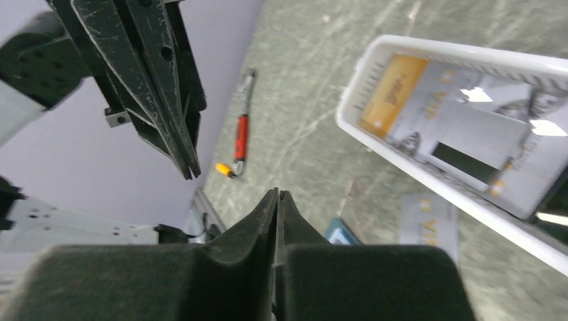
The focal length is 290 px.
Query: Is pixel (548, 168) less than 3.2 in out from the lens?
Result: nope
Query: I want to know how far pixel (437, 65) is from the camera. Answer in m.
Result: It's 0.268 m away.
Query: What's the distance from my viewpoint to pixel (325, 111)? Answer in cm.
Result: 42.2 cm or so.
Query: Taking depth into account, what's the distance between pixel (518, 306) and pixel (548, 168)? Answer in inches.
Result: ~3.8 in
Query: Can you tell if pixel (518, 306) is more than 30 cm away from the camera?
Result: nope
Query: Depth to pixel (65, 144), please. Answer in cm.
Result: I'd say 65.1 cm.
